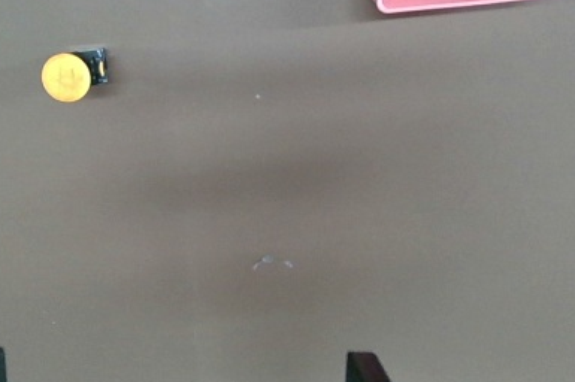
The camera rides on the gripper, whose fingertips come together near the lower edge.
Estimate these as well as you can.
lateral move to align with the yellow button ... 10.9 cm to the left.
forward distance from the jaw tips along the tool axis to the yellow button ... 30.6 cm.
